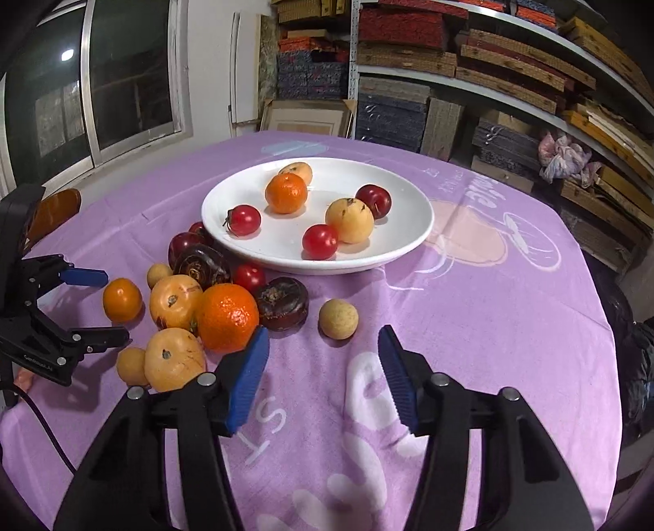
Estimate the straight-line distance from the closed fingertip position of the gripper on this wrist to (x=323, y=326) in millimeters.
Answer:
38

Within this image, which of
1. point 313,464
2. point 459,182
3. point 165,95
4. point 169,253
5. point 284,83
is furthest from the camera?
point 284,83

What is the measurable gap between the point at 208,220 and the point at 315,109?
1.368 m

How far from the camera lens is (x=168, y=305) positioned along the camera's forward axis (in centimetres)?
15.0

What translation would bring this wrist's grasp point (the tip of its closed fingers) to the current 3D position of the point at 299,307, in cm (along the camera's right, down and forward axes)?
(-1.8, -1.0, 4.1)

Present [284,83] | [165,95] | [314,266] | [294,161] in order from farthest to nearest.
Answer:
[284,83]
[165,95]
[294,161]
[314,266]

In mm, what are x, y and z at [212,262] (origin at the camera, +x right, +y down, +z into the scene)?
(-88, -5, 185)

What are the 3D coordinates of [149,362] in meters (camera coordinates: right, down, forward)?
(-0.107, 0.057, 0.119)

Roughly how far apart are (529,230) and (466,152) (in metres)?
1.042

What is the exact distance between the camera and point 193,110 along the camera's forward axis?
3.646ft

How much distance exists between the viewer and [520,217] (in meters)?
0.353

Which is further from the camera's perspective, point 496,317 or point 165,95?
point 165,95

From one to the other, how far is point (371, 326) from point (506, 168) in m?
1.260

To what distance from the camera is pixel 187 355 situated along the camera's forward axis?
0.128 m

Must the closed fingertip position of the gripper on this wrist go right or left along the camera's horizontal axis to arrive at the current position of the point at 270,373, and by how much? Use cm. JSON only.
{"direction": "left", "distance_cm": 3.6}

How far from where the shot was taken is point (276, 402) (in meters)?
0.136

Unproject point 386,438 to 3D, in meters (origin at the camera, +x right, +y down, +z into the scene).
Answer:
(0.035, 0.095, 0.115)

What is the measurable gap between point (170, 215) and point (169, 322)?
0.750 ft

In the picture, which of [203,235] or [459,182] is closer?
[203,235]

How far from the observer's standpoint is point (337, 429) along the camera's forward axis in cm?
12.4

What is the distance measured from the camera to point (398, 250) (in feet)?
0.631

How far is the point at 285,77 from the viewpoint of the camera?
1.350 m

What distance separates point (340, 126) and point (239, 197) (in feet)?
3.870

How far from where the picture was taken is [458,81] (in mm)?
818

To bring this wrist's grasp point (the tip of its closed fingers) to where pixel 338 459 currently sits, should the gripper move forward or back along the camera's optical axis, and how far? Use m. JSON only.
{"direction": "back", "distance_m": 0.019}

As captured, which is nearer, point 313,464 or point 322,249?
point 313,464

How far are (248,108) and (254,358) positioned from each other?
1.776m
